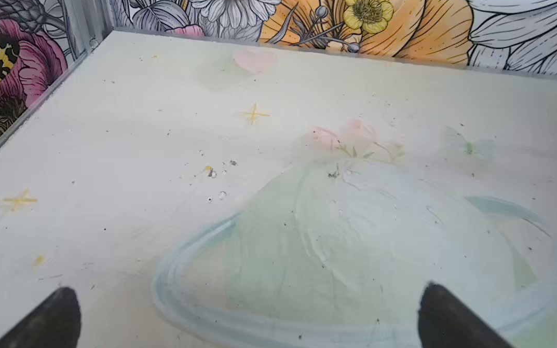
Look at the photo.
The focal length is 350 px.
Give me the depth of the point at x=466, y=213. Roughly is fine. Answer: I'd estimate 28 cm.
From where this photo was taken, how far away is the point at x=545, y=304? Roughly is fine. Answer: 24 cm.
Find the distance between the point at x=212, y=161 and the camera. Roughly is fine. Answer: I'd estimate 29 cm.
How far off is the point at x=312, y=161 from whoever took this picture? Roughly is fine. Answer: I'd estimate 30 cm.
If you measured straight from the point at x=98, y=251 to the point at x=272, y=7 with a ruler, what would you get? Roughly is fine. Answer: approx 33 cm
